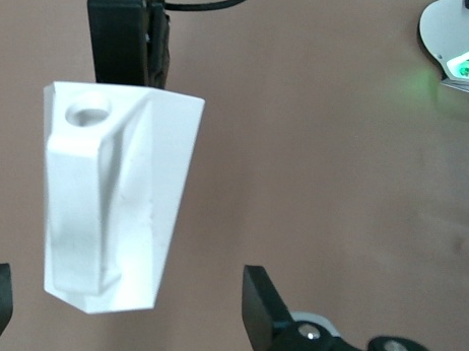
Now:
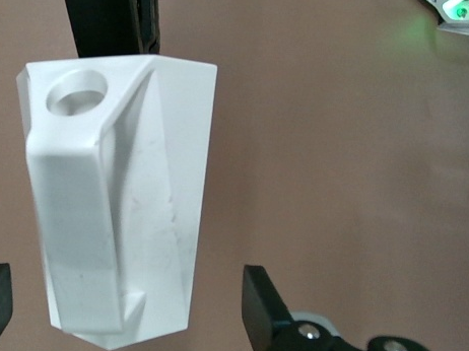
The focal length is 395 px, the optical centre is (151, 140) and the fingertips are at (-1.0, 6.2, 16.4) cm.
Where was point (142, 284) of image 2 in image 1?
[120, 263]
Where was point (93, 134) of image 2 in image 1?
[96, 142]
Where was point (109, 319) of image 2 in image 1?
[90, 282]
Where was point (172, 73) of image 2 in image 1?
[164, 103]
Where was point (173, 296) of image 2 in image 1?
[144, 278]
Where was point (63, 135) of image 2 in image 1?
[74, 140]
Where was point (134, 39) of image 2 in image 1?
[145, 70]
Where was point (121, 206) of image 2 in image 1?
[111, 199]
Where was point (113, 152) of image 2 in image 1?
[110, 157]
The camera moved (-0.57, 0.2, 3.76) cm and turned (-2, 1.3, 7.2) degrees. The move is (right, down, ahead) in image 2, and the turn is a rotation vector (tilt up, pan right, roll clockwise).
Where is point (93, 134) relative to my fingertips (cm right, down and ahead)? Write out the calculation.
In image 1: (96, 142)
Lens distortion: small
Corrected for the turn = (96, 142) rotated by (2, -1.3, -7.2) degrees = (87, 136)
Shift in x = 87 − 93 = -6 px, too small to triangulate
Depth by eye ≈ 15.1 cm
Right of the camera = (x − centre x) × depth / focal length = (93 − 151) × 15.1 / 395 = -2.2 cm
Down from the camera = (y − centre y) × depth / focal length = (134 − 140) × 15.1 / 395 = -0.2 cm
Offset = (right, down, depth) − fingertips = (-2.2, -0.2, 15.1) − (-1.0, 6.2, 16.4) = (-1.2, -6.4, -1.3) cm
Between the fingers? no
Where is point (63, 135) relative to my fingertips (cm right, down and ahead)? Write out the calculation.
In image 1: (74, 140)
Lens distortion: small
Corrected for the turn = (74, 140) rotated by (2, -1.3, -7.2) degrees = (64, 136)
Shift in x = 64 − 63 = 1 px, too small to triangulate
Depth by eye ≈ 15.2 cm
Right of the camera = (x − centre x) × depth / focal length = (63 − 151) × 15.2 / 395 = -3.4 cm
Down from the camera = (y − centre y) × depth / focal length = (135 − 140) × 15.2 / 395 = -0.2 cm
Offset = (right, down, depth) − fingertips = (-3.4, -0.2, 15.2) − (-1.0, 6.2, 16.4) = (-2.4, -6.4, -1.2) cm
Between the fingers? no
